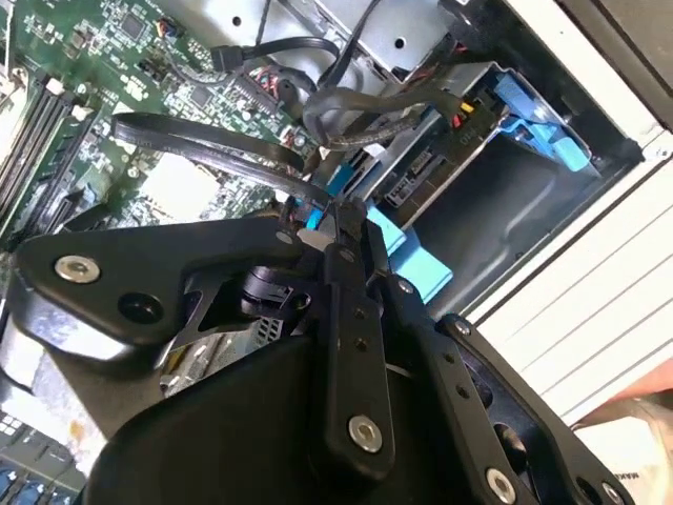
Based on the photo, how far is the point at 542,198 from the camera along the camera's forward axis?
8.09 inches

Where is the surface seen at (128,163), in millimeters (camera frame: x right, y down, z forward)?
(-154, -66, 309)

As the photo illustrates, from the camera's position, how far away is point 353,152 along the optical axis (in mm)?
229

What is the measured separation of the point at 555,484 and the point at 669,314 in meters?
0.393

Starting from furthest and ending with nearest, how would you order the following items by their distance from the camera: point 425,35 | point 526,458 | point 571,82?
1. point 425,35
2. point 571,82
3. point 526,458

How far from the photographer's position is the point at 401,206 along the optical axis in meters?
0.184

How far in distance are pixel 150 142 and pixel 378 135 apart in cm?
9.4

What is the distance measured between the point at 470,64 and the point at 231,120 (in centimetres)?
17.6

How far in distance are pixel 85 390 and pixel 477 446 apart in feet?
0.208

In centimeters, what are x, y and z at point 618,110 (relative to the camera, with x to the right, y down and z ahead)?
(10.3, -5.1, 14.9)

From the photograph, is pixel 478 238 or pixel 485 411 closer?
pixel 485 411

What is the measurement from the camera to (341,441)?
61mm

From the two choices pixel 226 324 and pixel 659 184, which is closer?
pixel 226 324

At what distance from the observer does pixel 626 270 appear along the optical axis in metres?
0.357

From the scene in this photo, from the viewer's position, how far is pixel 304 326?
0.098 m

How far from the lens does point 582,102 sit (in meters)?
0.156

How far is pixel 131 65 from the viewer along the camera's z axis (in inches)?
11.12

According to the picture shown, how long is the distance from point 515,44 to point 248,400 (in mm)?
165

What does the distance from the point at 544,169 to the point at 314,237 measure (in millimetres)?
156

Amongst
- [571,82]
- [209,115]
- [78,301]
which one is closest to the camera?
[78,301]

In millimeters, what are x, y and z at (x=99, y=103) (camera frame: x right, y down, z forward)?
(-167, -105, 292)

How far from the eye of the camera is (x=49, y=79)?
27.0 cm

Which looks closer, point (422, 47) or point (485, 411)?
point (485, 411)
